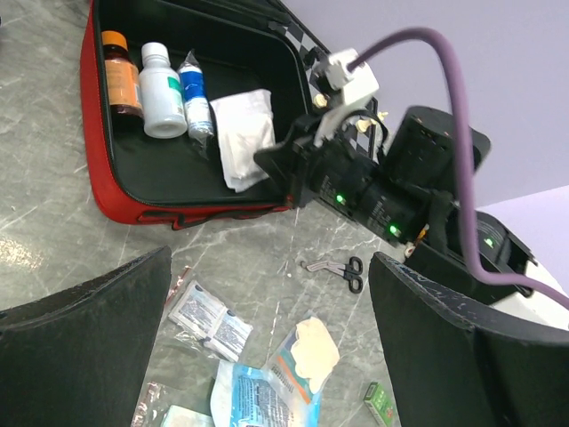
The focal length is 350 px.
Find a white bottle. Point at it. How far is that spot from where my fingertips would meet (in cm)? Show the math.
Where the fingertips would meet: pixel (269, 257), depth ≈ 14.9 cm
White bottle: pixel (163, 106), depth ≈ 36.9 cm
Forward = object depth - fingertip depth = 36.9 - 14.9 = 22.0 cm
Right of the fingertips ≈ -12.2 cm
Down from the fingertips ≈ -13.4 cm
Straight-line distance = √(forward² + right² + down²) = √(22.0² + (-12.2)² + (-13.4)²) = 28.5 cm
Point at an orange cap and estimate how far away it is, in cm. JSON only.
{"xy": [111, 37], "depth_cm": 35.6}
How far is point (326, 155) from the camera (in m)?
0.33
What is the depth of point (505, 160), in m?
0.84
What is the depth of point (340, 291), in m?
0.57
